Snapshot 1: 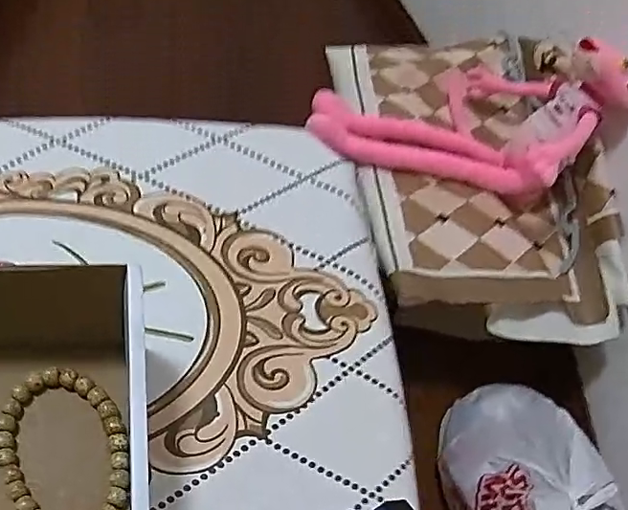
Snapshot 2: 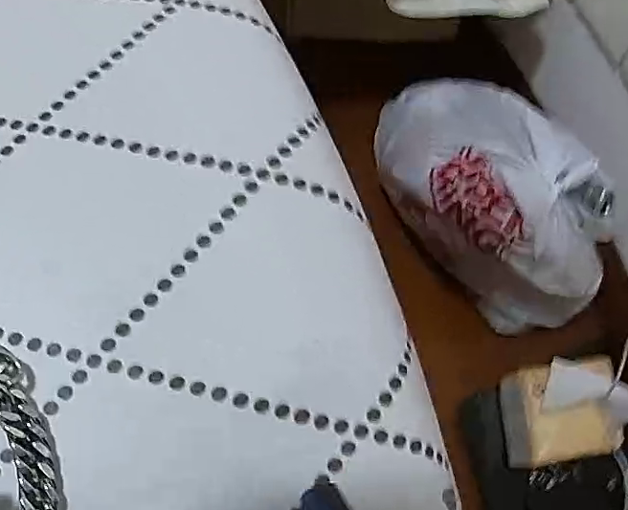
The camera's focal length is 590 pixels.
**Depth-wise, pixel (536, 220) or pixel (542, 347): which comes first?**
pixel (536, 220)

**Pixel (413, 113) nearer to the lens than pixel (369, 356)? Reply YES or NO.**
NO.

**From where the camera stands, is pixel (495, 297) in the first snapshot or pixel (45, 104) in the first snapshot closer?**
pixel (495, 297) in the first snapshot

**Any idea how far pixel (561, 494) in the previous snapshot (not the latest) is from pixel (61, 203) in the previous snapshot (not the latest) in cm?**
59.3

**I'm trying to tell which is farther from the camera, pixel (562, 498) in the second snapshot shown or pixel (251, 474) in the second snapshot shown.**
pixel (562, 498) in the second snapshot shown

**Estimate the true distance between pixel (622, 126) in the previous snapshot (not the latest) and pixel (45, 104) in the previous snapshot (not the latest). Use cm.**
96.8

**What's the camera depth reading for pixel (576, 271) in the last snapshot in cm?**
57.5

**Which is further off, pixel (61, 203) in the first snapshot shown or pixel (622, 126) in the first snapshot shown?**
pixel (622, 126) in the first snapshot shown

